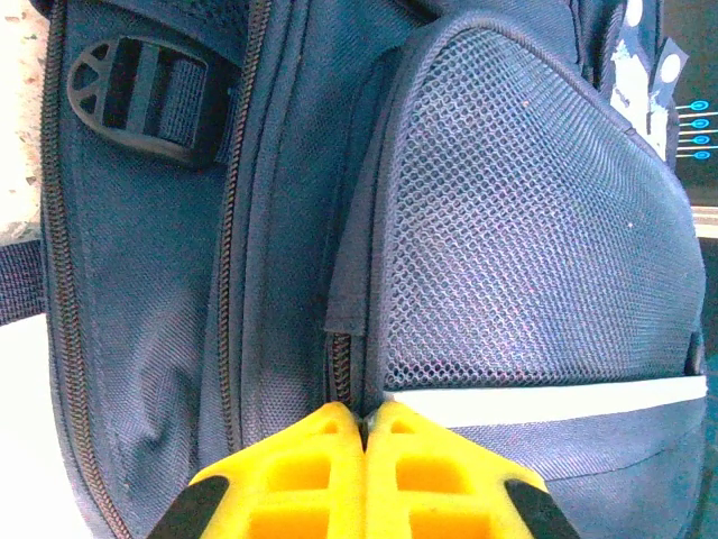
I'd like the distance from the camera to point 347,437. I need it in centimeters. About 7.4 cm.
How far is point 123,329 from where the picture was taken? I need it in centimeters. Roughly 13.1 cm from the viewpoint.
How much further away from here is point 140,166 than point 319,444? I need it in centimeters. It's 6.0 cm deeper.
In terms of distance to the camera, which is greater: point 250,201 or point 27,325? Point 27,325 is deeper.
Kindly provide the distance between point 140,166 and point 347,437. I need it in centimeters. approx 10.5 cm
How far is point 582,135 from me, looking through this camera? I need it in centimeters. Roughly 13.5 cm.
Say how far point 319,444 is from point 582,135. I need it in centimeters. I'd say 12.1 cm.
